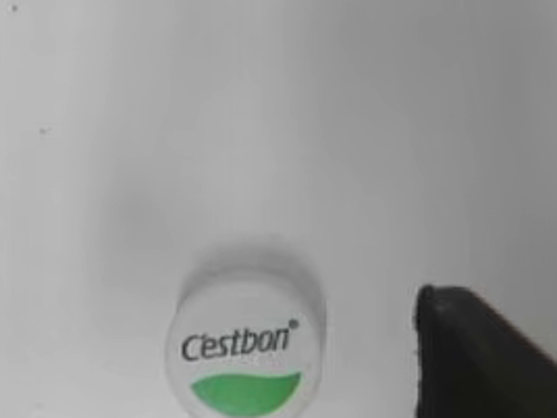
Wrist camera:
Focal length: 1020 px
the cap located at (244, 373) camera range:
19.6cm
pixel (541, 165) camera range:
20.6cm
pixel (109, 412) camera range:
21.2cm
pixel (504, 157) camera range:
20.6cm
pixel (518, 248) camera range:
20.7cm
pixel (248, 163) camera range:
20.8cm
